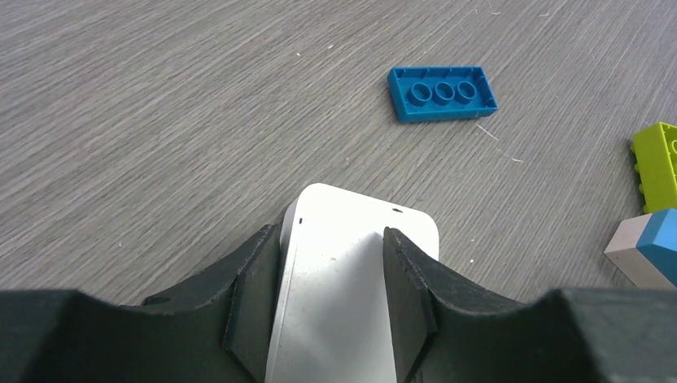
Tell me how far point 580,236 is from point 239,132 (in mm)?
211

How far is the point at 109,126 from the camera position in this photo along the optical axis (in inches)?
6.28

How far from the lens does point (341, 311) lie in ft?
0.44

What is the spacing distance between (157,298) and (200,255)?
0.08 m

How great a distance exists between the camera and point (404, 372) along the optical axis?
0.10 meters

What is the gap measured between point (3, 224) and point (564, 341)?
18.5 centimetres

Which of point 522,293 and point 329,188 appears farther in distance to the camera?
point 522,293

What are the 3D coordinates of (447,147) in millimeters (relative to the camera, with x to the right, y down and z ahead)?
(65, -26, 209)

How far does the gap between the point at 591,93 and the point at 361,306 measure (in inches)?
9.99

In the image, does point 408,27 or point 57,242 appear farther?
point 408,27

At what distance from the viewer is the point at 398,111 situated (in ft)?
0.65

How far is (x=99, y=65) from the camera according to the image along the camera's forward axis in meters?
0.17

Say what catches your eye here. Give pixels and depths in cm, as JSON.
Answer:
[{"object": "blue-and-grey block", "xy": [652, 252], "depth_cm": 19.0}, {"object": "lime brick", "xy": [662, 163], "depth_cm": 23.2}]

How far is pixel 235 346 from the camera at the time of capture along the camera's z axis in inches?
3.11

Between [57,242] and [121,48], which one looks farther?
[121,48]

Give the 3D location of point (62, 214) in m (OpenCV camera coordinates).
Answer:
(-0.114, 0.009, 0.143)

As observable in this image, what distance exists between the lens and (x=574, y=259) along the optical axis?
20.8cm

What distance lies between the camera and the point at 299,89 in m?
0.19
